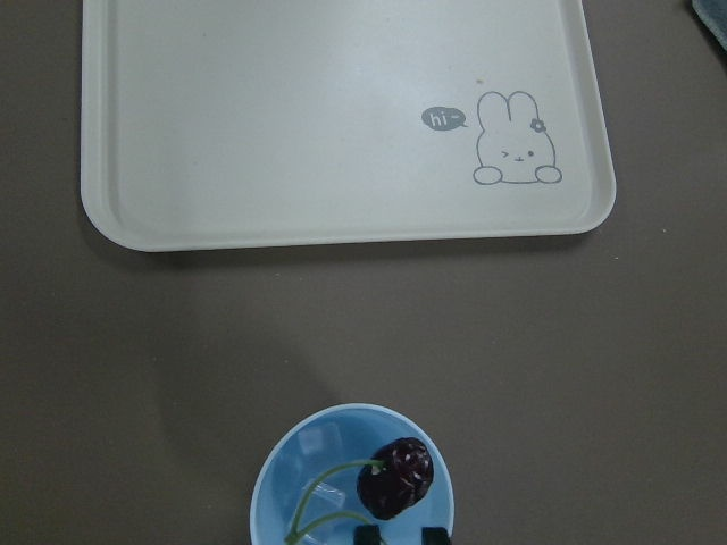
Is the point at (578, 189) nearer than 53 centimeters to the camera or not? True or false? true
How much distance separates the camera from the point at (21, 201)? Answer in a sentence. The picture puts the point at (21, 201) at a depth of 26.9 centimeters.
Say which is more distant from the camera: the point at (673, 176) or the point at (230, 474). Answer in a sentence. Comparing the point at (230, 474) and the point at (673, 176), the more distant object is the point at (673, 176).
Tell me the distance between the point at (578, 189) and the point at (692, 516). Answer in a sentence. Taking depth into account, the point at (578, 189) and the point at (692, 516) are 20.6 centimeters apart.
please estimate depth for the point at (277, 234)
Answer in a sentence. The z-distance from the camera to the point at (277, 234) is 29.1 centimeters.
